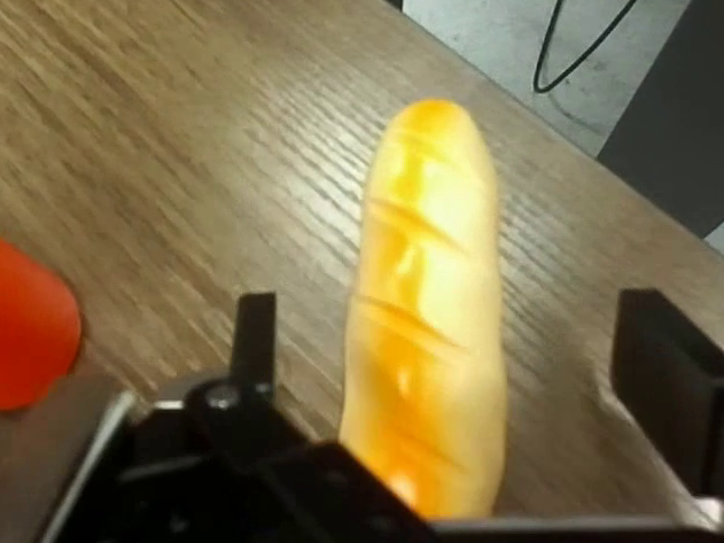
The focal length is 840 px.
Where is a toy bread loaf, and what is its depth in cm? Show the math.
Position in the image: (425, 353)
Edges: (349, 305), (500, 313)
Size in the image = √((500 - 349)² + (313 - 305)²) = 151 px
Actual size ≈ 2.8 cm
Depth = focal length · actual size / size in the image = 840 · 2.8 / 151 = 15.6 cm
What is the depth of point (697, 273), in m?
0.19
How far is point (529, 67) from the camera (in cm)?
98.9
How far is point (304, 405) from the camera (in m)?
0.20
